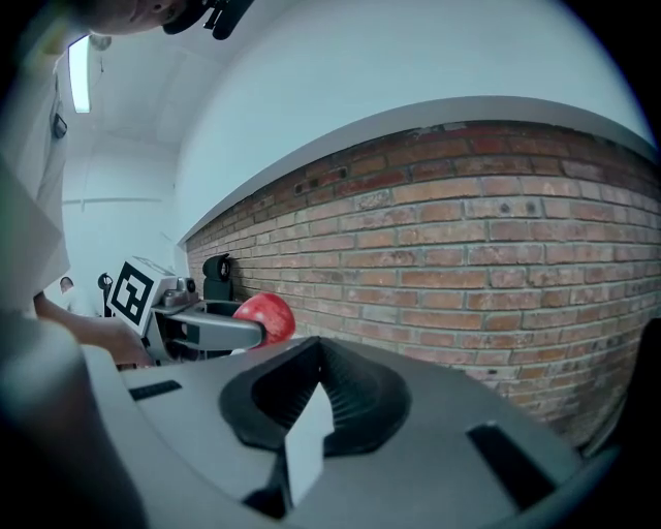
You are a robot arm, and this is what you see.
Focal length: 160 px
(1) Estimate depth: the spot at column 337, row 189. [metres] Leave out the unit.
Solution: 0.481
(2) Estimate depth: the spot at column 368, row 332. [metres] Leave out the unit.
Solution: 0.480
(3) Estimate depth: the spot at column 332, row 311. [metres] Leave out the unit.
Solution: 0.546
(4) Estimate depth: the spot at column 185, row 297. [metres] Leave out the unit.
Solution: 0.155
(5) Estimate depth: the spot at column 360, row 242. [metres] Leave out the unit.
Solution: 0.463
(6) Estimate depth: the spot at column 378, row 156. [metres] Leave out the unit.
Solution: 0.395
